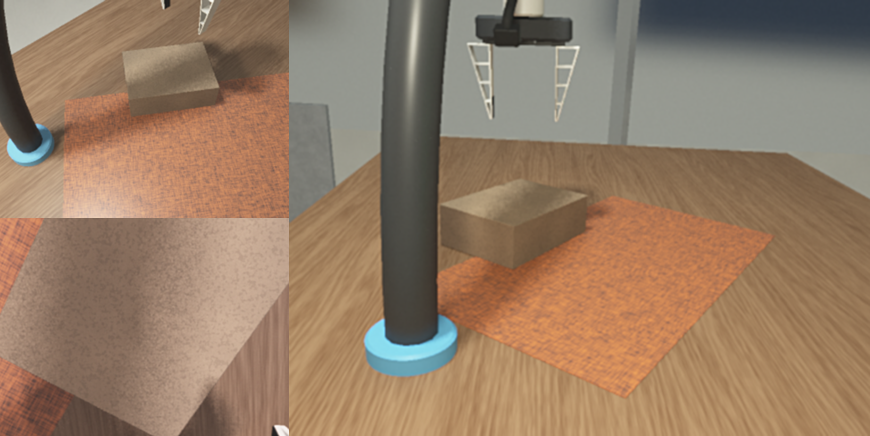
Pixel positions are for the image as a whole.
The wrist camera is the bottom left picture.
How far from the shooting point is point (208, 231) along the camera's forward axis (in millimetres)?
221

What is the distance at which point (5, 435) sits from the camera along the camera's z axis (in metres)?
0.35

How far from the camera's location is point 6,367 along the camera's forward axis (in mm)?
330

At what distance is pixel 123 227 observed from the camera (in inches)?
8.79

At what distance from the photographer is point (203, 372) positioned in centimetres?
24.9

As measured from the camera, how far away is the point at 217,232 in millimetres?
221

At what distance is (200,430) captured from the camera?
34.0cm

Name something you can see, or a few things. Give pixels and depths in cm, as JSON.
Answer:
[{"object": "box", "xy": [160, 272], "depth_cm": 23.0}]

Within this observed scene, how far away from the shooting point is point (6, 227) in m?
0.29
